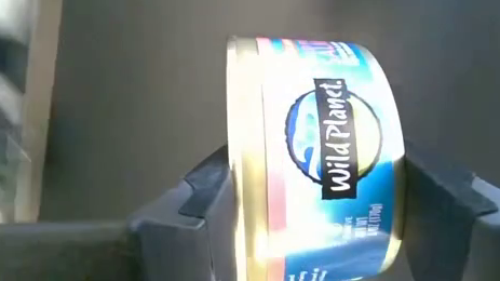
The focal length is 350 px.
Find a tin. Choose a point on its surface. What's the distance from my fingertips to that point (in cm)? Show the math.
Where the fingertips would meet: at (320, 149), depth ≈ 10.9 cm
Tin: at (314, 130), depth ≈ 8.3 cm
Ahead = object depth − fingertip depth = 8.3 − 10.9 = -2.6 cm
Right of the fingertips ≈ -0.4 cm
Down from the fingertips ≈ -0.9 cm
Distance = √(ahead² + right² + down²) = √((-2.6)² + (-0.4)² + (-0.9)²) = 2.8 cm
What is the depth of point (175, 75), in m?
0.283
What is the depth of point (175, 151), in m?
0.277
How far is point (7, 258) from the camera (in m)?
0.034
